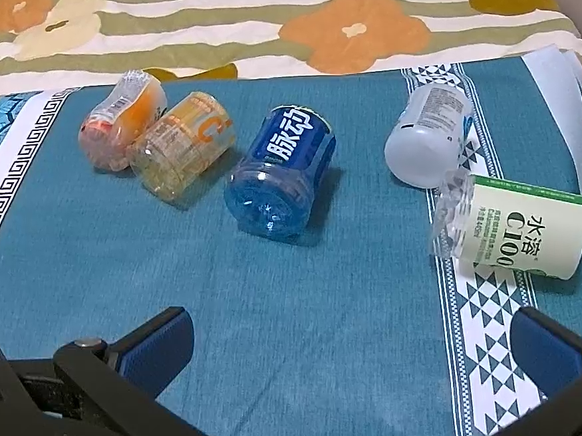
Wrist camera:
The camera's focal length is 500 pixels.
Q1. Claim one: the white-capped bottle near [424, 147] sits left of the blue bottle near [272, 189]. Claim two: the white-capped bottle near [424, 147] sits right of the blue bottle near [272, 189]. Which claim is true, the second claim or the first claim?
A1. the second claim

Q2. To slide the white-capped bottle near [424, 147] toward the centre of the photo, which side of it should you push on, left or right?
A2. right

